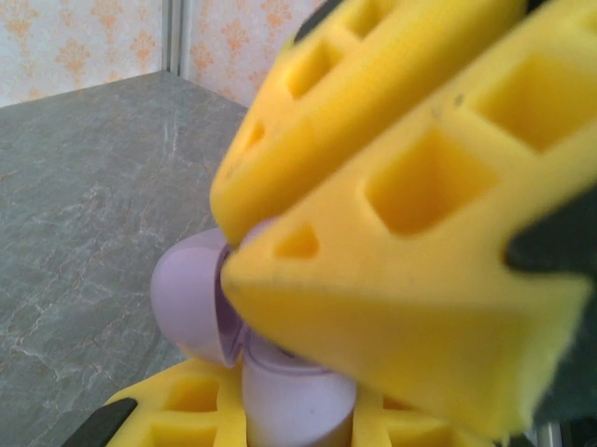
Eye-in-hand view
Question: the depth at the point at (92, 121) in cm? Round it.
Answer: 51

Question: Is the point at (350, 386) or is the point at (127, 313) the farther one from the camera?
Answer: point at (127, 313)

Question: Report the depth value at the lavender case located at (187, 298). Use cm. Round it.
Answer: 6

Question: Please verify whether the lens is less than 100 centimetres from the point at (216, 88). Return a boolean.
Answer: true

